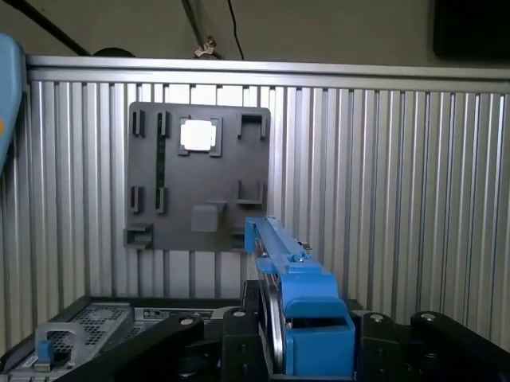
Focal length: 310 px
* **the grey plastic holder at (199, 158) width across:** 206 millimeters
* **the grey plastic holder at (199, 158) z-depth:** 460 millimeters
